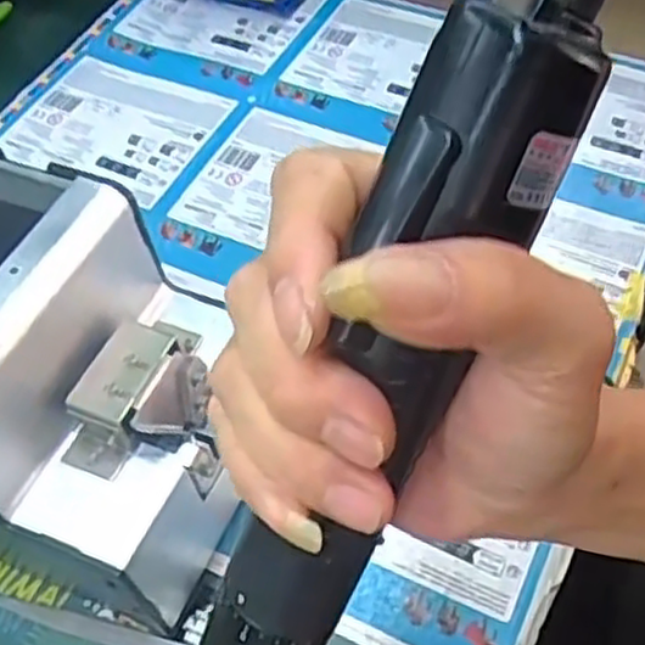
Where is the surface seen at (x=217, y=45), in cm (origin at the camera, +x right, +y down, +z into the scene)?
(-7.9, -20.9, 64.6)

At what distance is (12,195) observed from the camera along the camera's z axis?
39.2 cm

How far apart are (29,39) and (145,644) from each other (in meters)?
0.518

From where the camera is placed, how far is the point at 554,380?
0.609 ft

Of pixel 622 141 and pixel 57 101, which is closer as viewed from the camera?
pixel 622 141

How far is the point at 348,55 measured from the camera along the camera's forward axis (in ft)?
2.036

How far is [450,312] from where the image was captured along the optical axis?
16.4 centimetres

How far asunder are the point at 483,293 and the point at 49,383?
254mm

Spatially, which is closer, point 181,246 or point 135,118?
point 181,246

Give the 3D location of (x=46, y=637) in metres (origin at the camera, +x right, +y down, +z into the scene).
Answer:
(-0.121, 0.139, 0.400)

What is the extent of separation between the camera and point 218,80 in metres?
0.619

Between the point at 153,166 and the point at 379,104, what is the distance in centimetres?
16.0

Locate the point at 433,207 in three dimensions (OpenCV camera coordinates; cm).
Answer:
(2.3, -2.4, 17.9)

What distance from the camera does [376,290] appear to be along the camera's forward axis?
0.518 ft

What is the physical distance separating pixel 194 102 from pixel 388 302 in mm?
482

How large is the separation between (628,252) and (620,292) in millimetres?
32

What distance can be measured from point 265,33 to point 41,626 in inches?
17.34

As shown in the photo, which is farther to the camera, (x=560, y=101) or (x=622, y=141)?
(x=622, y=141)

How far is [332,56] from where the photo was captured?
625 mm

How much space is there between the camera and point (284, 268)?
0.189 meters

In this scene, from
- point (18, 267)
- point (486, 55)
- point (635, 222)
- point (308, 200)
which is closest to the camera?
point (486, 55)

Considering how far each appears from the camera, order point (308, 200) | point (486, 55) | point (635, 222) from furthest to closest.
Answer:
1. point (635, 222)
2. point (308, 200)
3. point (486, 55)

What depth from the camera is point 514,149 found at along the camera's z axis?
177mm
